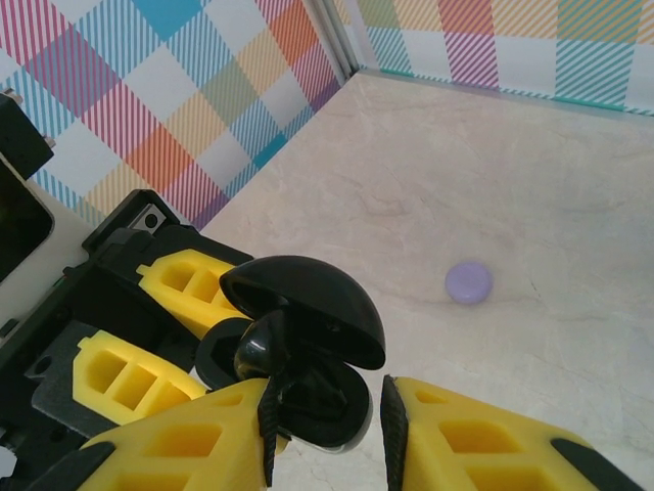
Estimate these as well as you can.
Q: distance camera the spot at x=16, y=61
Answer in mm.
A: 518 mm
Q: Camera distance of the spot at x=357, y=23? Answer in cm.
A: 74.9 cm
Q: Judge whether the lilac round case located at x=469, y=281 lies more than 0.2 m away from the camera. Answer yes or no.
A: Yes
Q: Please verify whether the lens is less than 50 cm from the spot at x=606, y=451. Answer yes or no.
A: Yes
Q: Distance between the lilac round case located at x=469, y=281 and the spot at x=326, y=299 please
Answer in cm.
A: 38.8 cm
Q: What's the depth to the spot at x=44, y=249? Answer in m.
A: 0.135 m
